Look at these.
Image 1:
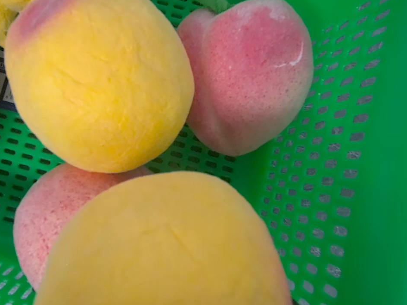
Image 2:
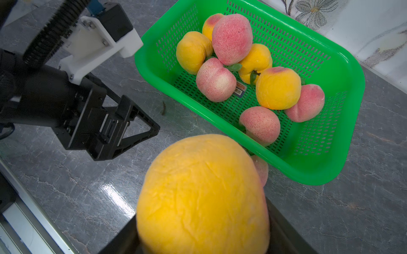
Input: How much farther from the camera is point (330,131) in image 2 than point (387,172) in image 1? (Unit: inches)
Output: 5.0 inches.
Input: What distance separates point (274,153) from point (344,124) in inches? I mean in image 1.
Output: 1.9 inches.
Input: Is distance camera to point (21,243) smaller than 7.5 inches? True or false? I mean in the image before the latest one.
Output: True.
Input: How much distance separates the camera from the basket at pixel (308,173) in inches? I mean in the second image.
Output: 8.2 inches.
